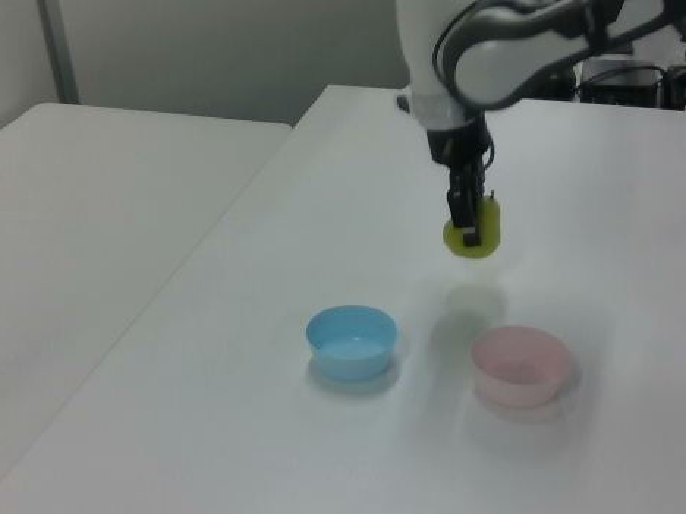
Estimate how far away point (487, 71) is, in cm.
92.9
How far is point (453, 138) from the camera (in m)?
1.115
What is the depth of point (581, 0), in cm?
87.7
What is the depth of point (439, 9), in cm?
100.5
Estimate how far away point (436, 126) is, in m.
1.095
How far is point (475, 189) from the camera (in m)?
1.152
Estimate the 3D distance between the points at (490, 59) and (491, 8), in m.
0.072
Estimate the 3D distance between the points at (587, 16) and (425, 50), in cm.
20.6
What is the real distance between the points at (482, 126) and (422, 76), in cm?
10.5
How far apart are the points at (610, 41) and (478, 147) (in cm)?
24.9
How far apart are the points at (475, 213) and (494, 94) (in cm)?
23.8
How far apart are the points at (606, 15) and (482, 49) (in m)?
0.121
